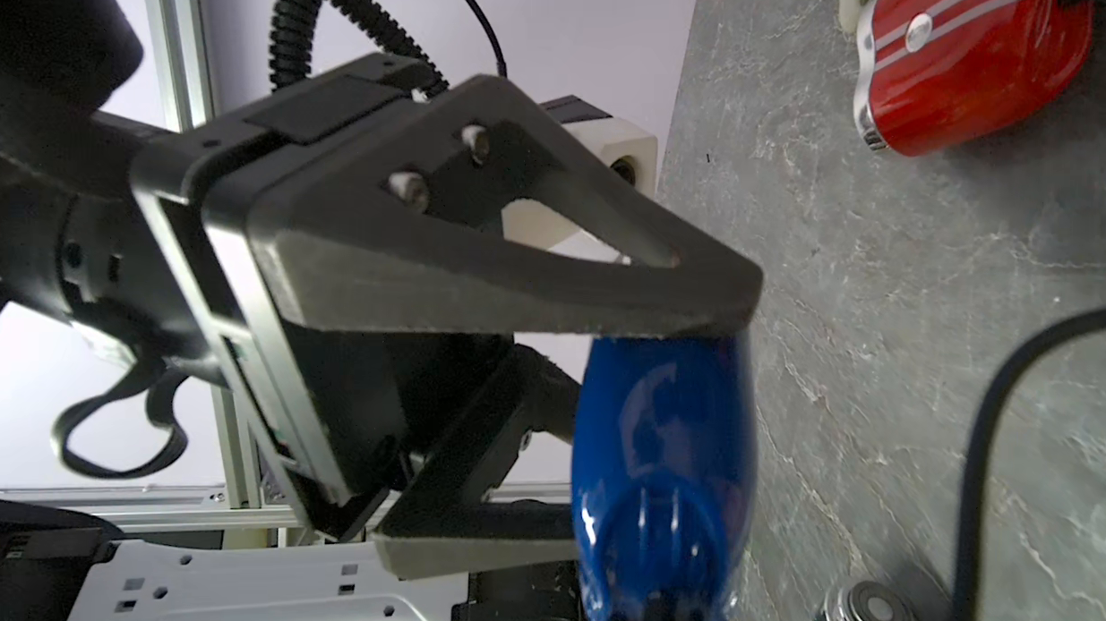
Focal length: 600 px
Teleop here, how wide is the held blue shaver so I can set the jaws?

0.030 m

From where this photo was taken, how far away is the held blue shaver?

0.093 m

